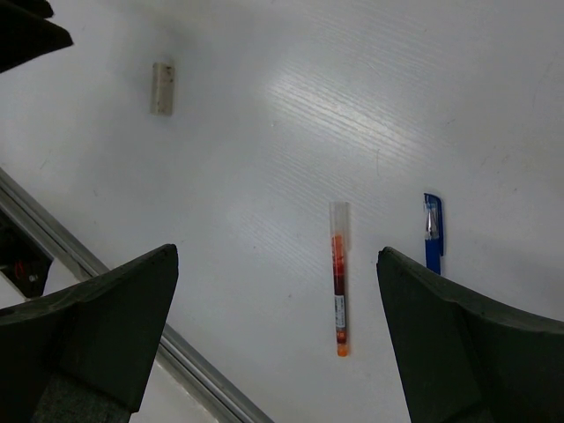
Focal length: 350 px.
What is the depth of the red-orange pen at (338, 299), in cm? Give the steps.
Physical size ~ 14.1 cm
Endpoints: (338, 202), (339, 356)
Size in pixels = sqrt((339 - 338)**2 + (356 - 202)**2) = 154 px
Distance = focal length * physical size / size in pixels = 350 * 14.1 / 154 = 32.0 cm
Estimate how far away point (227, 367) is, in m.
0.39
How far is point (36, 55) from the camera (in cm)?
28.7
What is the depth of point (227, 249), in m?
0.37
